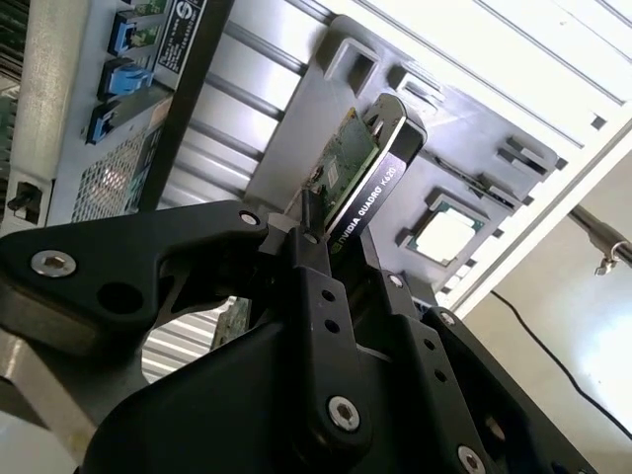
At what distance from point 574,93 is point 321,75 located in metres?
0.198

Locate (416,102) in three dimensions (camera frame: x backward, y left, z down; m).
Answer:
(-0.278, -0.072, -0.096)

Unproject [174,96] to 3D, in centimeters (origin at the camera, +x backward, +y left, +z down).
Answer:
(-28.5, 10.3, -10.3)

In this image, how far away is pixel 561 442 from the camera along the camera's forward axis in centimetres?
8.2

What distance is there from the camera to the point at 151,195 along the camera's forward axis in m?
0.325

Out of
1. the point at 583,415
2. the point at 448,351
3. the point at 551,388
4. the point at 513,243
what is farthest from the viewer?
the point at 583,415

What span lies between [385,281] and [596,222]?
532 millimetres

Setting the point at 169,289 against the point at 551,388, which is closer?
the point at 169,289

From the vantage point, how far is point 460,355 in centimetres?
10.4

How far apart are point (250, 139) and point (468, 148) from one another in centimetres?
17.9

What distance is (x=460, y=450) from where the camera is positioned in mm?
65

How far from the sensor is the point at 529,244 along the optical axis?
37.4 cm

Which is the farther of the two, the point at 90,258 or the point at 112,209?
the point at 112,209

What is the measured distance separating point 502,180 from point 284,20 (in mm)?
218

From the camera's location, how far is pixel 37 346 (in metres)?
0.062

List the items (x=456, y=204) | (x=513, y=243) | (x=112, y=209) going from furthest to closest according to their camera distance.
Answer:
(x=513, y=243), (x=456, y=204), (x=112, y=209)

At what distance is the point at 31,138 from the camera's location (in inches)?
5.84

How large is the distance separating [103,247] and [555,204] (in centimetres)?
38.2

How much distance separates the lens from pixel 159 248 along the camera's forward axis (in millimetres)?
80

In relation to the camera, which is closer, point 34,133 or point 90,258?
point 90,258

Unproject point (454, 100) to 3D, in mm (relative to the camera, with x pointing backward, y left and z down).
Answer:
(-299, -108, -105)

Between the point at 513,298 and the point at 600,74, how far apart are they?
141.7 centimetres

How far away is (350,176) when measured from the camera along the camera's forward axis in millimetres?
128
